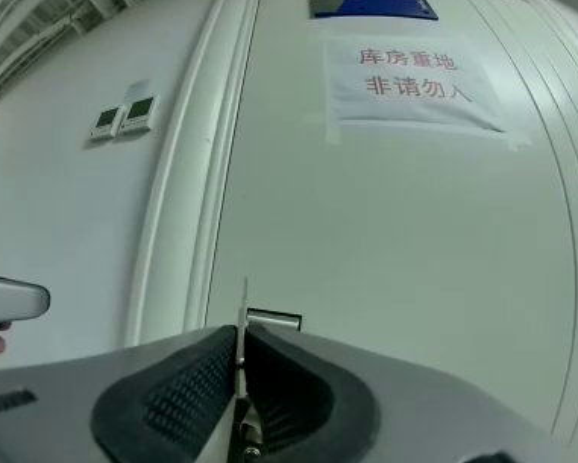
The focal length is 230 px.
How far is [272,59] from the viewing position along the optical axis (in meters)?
0.374

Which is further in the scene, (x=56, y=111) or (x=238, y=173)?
(x=56, y=111)

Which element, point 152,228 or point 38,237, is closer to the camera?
point 152,228

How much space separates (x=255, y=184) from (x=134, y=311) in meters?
0.256

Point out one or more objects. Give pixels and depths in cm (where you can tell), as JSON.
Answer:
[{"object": "small blue sign", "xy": [373, 2]}, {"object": "paper notice", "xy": [411, 81], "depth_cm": 32.8}, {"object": "thin metal blade", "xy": [240, 327]}]

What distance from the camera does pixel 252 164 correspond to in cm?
33.1

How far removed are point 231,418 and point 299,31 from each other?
0.685 metres

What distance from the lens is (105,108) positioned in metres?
0.418

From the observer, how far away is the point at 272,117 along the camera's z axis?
345mm

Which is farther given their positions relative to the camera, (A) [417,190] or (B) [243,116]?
(B) [243,116]

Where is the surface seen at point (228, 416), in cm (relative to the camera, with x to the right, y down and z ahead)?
(-7.1, 25.0, 25.4)

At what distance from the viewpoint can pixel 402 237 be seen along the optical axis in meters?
0.284

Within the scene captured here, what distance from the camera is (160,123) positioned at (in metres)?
0.372

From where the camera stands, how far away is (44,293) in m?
0.117

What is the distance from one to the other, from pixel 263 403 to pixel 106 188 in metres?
0.467

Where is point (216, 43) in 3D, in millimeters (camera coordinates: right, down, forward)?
(-141, -403, 382)

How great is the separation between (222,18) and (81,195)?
0.531m

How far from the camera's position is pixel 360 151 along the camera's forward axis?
0.314 metres
